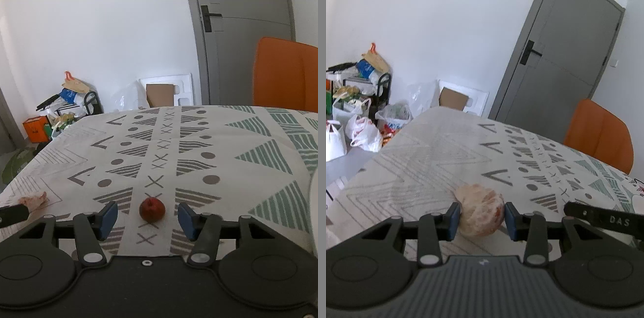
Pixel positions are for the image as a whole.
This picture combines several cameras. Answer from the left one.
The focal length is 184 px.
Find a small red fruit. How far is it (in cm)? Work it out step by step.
Location: (151, 209)
Edges: (142, 201), (161, 219)
Size in the image = sqrt((161 - 142)**2 + (219 - 201)**2) = 26 px
Actual size ~ 2.5 cm
Depth = focal length * actual size / size in the image = 184 * 2.5 / 26 = 17.7 cm
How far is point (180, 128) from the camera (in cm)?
30.1
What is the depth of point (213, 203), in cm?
17.3
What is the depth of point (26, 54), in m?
1.52
